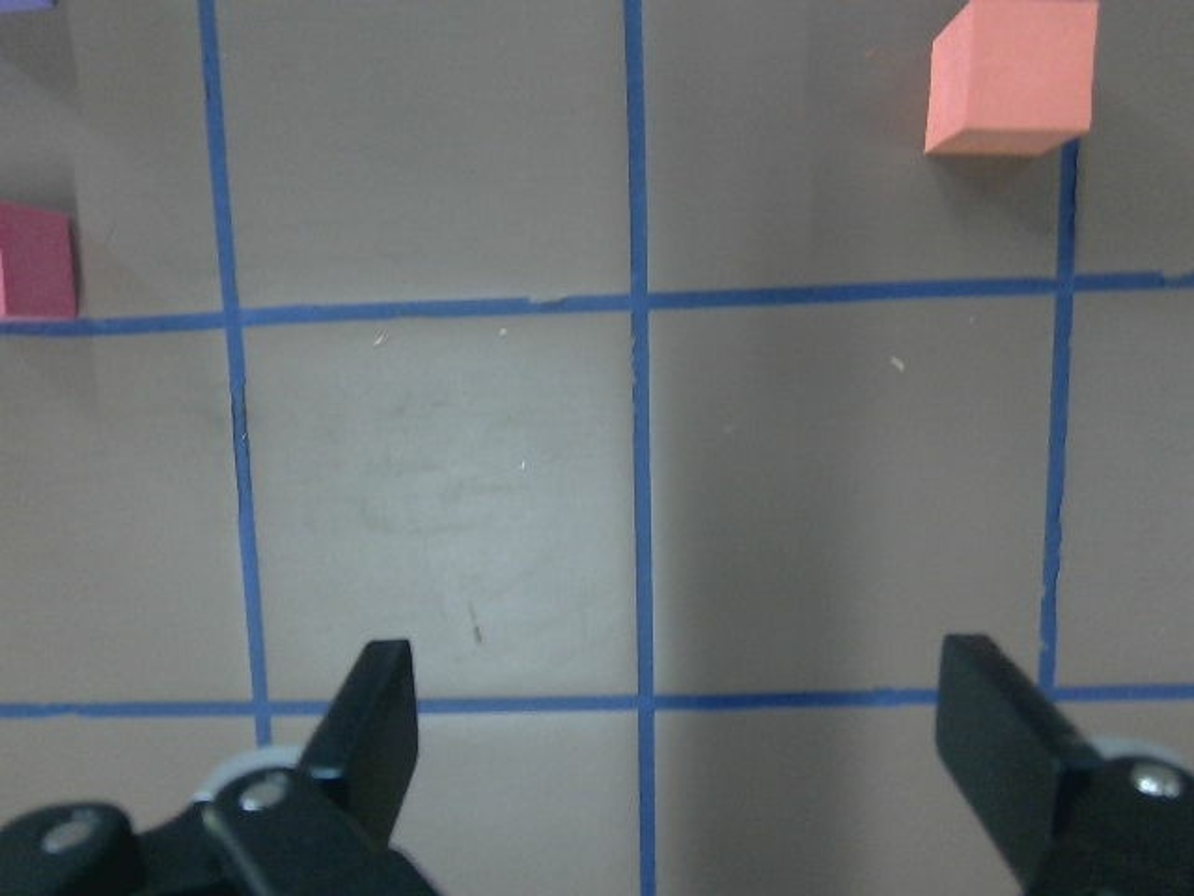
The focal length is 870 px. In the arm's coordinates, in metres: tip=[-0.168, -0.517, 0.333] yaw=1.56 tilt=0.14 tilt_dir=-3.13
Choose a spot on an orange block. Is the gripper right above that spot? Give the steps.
Orange block: pixel (1013, 60)
Spot straight below the gripper: (649, 468)
Error right in the picture ≈ 0.178 m
Error up in the picture ≈ 0.203 m
Picture right, in the arm's axes = (cos(yaw), sin(yaw)) = (cos(1.56), sin(1.56)) = (0.011, 1.000)
Picture up, in the arm's axes = (-sin(yaw), cos(yaw)) = (-1.000, 0.011)
Move = error right × picture right + error up × picture up = 0.178 × (0.011, 1.000) + 0.203 × (-1.000, 0.011) = (-0.201, 0.180) m
New position = tip + move = (-0.168, -0.517) + (-0.201, 0.180) = (-0.369, -0.337) m
Length of the move = √((-0.201)² + 0.180²) = 0.270 m
Lined up (within 0.02 m)? 0.270 ≥ 0.02, so no
